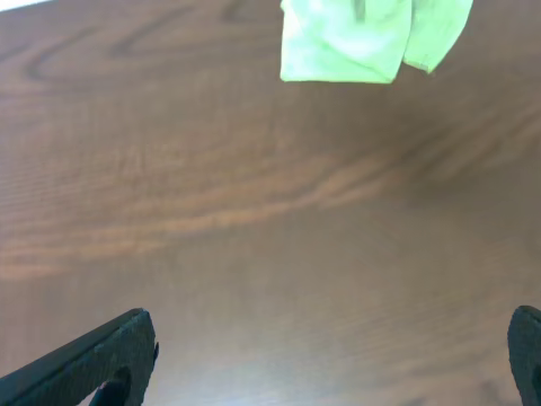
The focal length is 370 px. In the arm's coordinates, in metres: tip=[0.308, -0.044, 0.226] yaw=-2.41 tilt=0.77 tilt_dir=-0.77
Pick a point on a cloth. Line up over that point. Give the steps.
Cloth: pixel (349, 38)
Spot straight below the gripper: (345, 331)
Gap right in the image ≈ 0.009 m
Gap up in the image ≈ 0.294 m
Image right, in the arm's axes = (cos(yaw), sin(yaw)) = (cos(-2.41), sin(-2.41)) = (-0.744, -0.668)
Image up, in the arm's axes = (-sin(yaw), cos(yaw)) = (0.668, -0.744)
Move = gap right × image right + gap up × image up = 0.009 × (-0.744, -0.668) + 0.294 × (0.668, -0.744) = (0.190, -0.225) m
Goal = tip + move = (0.308, -0.044) + (0.190, -0.225) = (0.498, -0.269) m
Distance to move = √(0.190² + (-0.225)²) = 0.294 m
Already lined up (within 0.02 m)? 0.294 ≥ 0.02, so no
